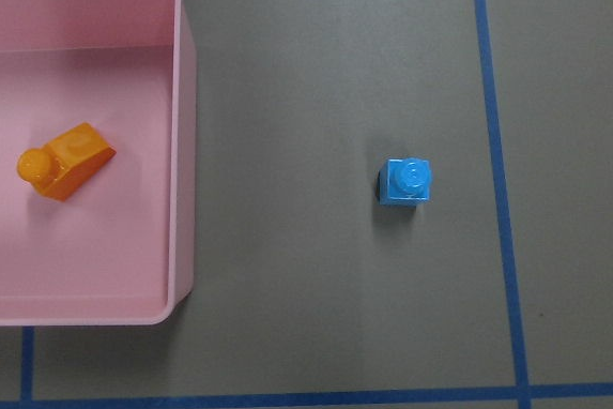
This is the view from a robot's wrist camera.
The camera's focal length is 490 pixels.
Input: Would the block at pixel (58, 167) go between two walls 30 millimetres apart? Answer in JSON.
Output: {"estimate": false}
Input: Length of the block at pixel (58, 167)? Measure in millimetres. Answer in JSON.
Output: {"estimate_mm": 67}
